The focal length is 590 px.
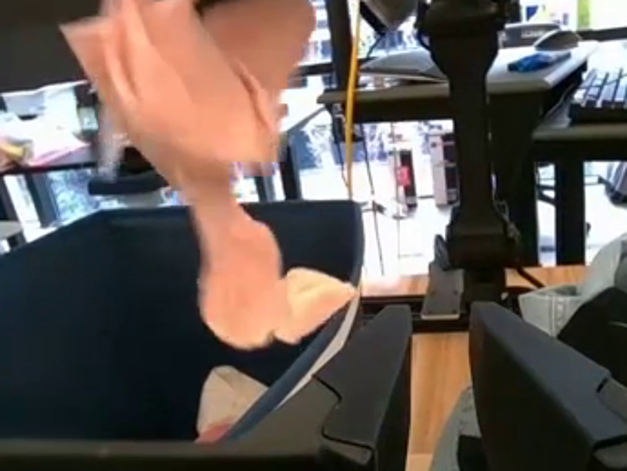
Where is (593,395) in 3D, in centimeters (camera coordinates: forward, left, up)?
(6.5, -3.3, -1.9)

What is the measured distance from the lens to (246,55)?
0.375 meters

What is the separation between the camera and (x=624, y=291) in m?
0.453

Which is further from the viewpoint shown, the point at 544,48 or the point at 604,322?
the point at 544,48

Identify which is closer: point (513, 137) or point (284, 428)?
point (284, 428)

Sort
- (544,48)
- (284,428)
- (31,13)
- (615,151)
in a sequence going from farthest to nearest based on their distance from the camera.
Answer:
1. (31,13)
2. (544,48)
3. (615,151)
4. (284,428)

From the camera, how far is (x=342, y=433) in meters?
0.061

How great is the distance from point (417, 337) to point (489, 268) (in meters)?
0.183

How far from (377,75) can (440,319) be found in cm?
73.7

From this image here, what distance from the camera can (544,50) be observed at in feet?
4.670

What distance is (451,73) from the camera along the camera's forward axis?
1.980 ft

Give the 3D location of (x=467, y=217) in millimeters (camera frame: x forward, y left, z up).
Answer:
(676, -182, 21)

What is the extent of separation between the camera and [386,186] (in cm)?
337.3

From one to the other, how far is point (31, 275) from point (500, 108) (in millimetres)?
902

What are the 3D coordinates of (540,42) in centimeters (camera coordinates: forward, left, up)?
(150.5, -60.6, 51.4)

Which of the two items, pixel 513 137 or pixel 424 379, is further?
pixel 513 137

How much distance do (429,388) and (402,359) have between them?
66.8 centimetres

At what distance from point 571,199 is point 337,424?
3.988ft

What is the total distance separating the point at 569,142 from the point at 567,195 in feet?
0.438

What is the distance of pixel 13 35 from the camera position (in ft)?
11.344

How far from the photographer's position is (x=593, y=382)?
2.68 inches

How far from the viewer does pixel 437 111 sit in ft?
4.050

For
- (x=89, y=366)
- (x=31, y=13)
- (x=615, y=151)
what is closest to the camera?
(x=89, y=366)
